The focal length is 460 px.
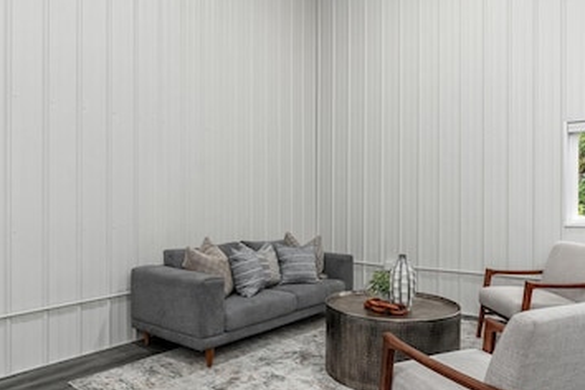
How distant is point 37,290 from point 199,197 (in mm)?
1582

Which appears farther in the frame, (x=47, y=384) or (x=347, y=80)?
(x=347, y=80)

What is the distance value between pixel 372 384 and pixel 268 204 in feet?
8.91

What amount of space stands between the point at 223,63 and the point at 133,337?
2.72 meters

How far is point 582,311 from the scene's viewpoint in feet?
4.60

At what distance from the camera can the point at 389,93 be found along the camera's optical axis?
524cm

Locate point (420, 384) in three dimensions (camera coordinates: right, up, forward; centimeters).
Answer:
(51, -75, 180)

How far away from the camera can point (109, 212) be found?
148 inches

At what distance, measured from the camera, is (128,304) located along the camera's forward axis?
3.88 m

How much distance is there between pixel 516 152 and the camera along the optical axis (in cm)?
433

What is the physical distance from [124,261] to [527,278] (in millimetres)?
3593

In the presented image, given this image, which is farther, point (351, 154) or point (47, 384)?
point (351, 154)

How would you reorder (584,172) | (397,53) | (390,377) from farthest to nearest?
(397,53)
(584,172)
(390,377)

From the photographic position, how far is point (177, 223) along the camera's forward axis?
4255mm

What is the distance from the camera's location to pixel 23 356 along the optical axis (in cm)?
327

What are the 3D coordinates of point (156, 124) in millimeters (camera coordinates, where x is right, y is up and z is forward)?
(-1177, 610, 4077)

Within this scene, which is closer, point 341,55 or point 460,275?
point 460,275

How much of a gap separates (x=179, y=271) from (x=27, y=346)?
3.70 ft

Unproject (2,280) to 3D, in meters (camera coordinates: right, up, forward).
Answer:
(-1.94, -0.57, 3.17)

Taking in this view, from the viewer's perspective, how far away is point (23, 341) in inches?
129

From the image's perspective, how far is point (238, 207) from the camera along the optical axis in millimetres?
4842

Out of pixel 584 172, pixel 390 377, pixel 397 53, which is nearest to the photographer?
pixel 390 377

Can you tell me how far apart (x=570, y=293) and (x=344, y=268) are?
79.4 inches
